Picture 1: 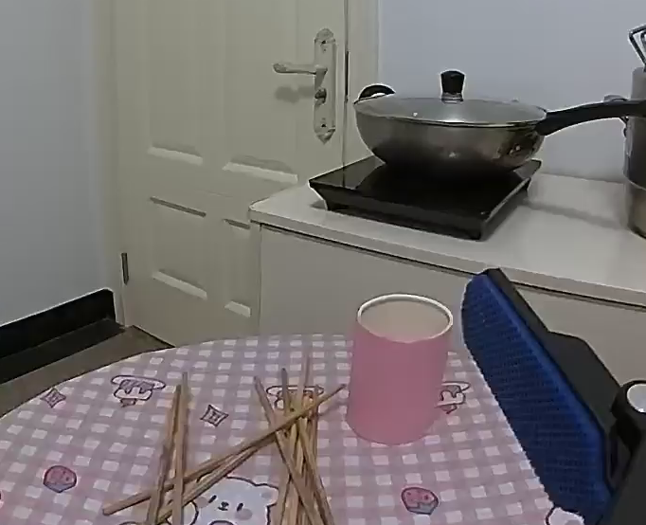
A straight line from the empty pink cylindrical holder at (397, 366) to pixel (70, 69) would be 159.7 cm long.
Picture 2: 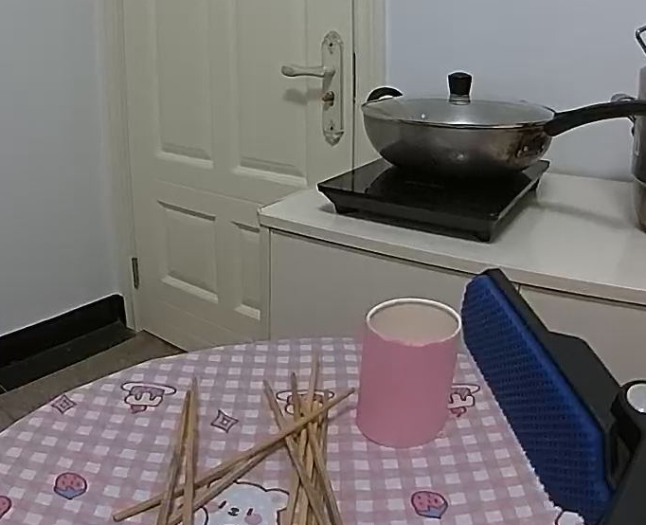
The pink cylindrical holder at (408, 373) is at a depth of 46.1 cm.
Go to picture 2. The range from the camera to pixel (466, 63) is 111.1 cm.
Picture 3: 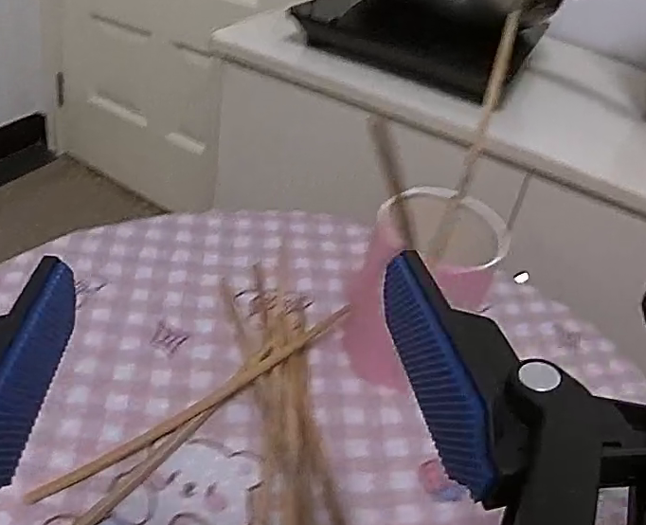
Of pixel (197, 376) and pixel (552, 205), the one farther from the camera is pixel (552, 205).
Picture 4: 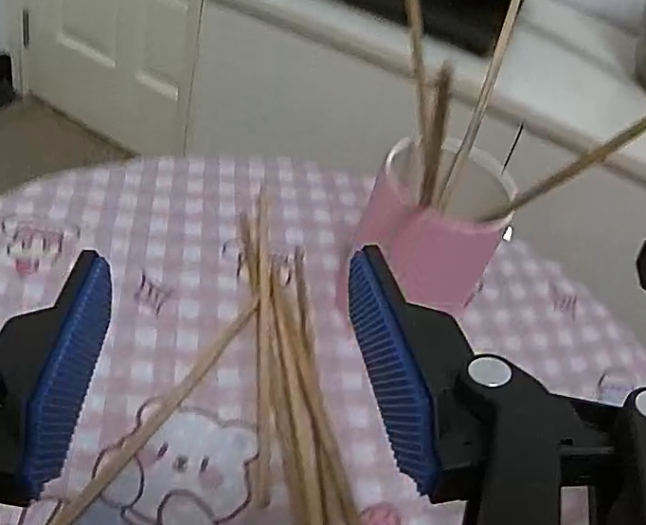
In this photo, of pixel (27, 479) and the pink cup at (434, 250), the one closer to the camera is pixel (27, 479).
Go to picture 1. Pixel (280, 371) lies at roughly 59.4 cm from the camera.
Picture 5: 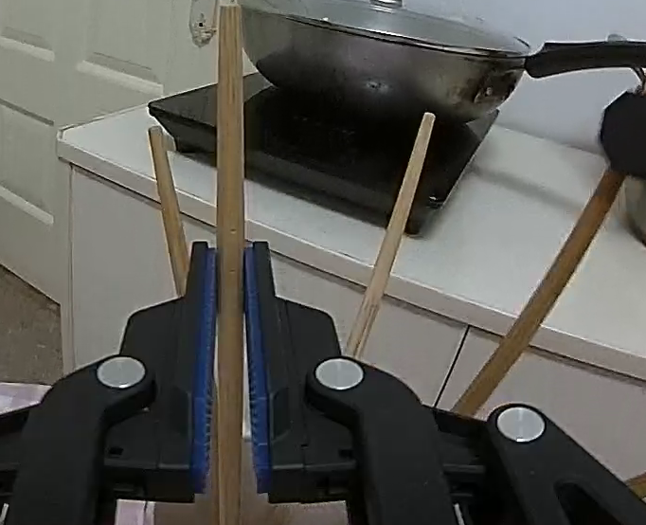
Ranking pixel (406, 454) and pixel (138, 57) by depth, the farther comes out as pixel (138, 57).
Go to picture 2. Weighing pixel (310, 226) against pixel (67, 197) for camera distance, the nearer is pixel (310, 226).
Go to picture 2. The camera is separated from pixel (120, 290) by 201.0 cm.
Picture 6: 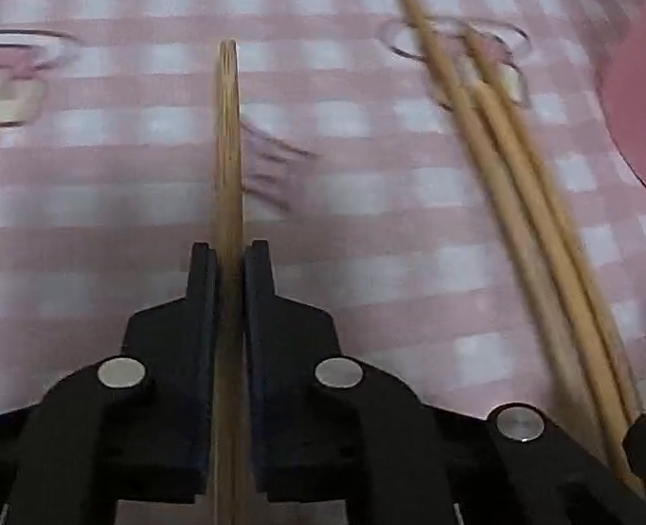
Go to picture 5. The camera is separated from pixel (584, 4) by 69.2 cm.
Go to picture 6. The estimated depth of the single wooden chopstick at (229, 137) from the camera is 14.2 cm.
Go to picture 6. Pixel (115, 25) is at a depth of 16.1 cm.
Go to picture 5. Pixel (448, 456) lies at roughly 7.9 cm from the camera.
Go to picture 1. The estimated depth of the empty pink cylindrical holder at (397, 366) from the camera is 46.1 cm.
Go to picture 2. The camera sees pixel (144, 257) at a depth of 188.9 cm.
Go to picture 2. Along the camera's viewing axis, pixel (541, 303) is 67.3 cm out.
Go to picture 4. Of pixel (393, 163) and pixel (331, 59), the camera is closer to pixel (393, 163).
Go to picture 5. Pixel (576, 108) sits 76.9 cm from the camera.
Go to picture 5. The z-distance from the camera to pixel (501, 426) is 7.6 cm.
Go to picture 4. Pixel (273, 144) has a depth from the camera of 67.2 cm.
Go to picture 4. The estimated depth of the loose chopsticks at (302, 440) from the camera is 30.7 cm.
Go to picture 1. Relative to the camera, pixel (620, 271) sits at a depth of 65.5 cm.
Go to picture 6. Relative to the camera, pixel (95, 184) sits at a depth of 14.0 cm.
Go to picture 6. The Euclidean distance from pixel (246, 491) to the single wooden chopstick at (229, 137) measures 8.5 cm.
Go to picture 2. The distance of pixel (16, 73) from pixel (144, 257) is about 73.1 cm.
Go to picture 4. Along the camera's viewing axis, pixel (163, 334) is 33.5 cm out.
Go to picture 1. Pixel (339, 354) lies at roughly 62.7 cm from the camera.
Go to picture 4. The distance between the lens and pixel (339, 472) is 30.0 cm.
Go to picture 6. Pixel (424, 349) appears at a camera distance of 14.0 cm.
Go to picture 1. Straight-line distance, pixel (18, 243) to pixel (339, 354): 141.9 cm.
